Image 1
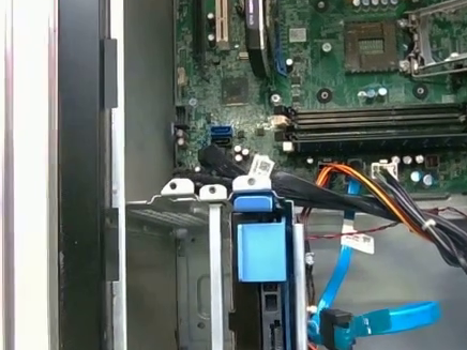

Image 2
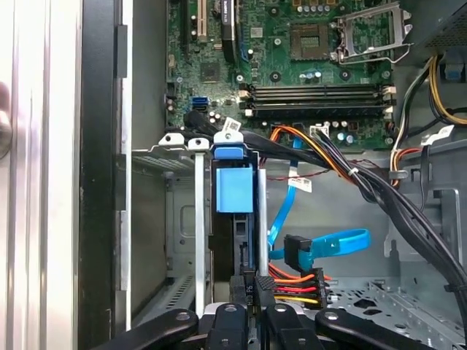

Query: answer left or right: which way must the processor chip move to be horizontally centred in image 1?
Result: left
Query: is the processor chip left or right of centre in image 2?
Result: right
